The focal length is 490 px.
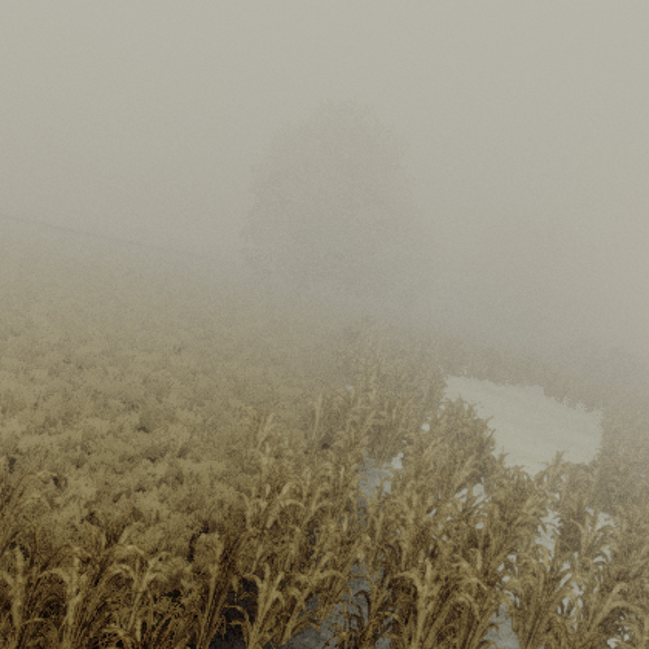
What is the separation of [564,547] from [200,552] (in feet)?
26.7

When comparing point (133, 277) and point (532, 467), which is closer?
point (532, 467)

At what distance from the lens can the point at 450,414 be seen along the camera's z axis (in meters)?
16.5

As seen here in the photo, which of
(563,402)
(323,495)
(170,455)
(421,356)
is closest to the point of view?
(323,495)

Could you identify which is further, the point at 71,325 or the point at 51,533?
the point at 71,325

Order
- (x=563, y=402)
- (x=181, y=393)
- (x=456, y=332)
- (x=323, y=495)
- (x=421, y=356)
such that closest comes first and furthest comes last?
1. (x=323, y=495)
2. (x=181, y=393)
3. (x=421, y=356)
4. (x=563, y=402)
5. (x=456, y=332)

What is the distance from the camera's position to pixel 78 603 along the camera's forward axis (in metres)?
5.21

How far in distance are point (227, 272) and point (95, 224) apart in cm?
2527

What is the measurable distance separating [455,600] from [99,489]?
5.52 m

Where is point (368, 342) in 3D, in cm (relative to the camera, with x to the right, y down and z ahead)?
(239, 91, 2786)

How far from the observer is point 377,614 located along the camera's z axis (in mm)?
7018

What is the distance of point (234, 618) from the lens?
6.90 m

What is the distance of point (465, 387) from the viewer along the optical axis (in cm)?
3052

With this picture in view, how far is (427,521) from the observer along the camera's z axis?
9.05 metres

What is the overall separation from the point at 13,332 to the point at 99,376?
4.69 meters

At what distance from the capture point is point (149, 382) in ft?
46.5

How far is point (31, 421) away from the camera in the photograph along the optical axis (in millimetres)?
9799

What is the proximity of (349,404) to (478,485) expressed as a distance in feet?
15.5

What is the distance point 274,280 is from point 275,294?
13098 mm

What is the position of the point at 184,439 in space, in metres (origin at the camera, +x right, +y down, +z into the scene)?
(-2.93, 2.36, 10.36)

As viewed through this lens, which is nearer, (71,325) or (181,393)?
(181,393)
